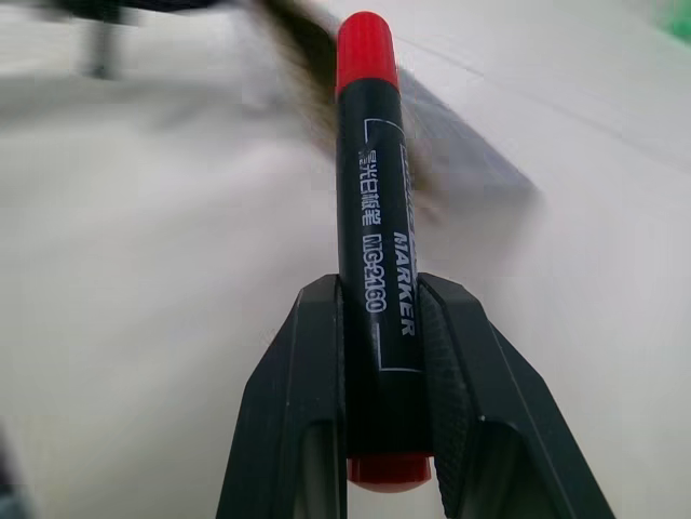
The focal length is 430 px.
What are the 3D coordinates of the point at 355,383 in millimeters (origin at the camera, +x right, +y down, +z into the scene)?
(3, 23, 78)

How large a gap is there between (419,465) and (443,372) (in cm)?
1.9

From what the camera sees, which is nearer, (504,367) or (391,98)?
(504,367)

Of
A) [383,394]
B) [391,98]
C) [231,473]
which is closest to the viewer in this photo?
[231,473]

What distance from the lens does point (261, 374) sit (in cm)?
6.5

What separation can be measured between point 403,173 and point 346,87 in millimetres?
32

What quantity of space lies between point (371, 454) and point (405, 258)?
3.8 cm

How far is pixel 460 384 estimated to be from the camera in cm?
6.1

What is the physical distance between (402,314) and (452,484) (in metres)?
0.03

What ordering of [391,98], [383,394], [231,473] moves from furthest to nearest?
[391,98], [383,394], [231,473]

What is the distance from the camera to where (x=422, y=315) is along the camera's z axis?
8.3 centimetres

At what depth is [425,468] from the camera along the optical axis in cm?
7.5

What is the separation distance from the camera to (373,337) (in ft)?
0.26

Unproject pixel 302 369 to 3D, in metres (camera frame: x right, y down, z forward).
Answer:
(-0.006, 0.016, 0.064)

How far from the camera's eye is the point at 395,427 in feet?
0.24

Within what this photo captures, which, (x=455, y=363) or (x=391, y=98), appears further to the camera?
(x=391, y=98)

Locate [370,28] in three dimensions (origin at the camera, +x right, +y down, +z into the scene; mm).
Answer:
(9, -67, 123)

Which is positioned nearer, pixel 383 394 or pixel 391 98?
pixel 383 394

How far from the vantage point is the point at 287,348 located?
68 mm

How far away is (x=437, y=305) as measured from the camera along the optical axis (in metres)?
0.08

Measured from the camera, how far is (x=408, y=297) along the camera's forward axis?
0.08 m
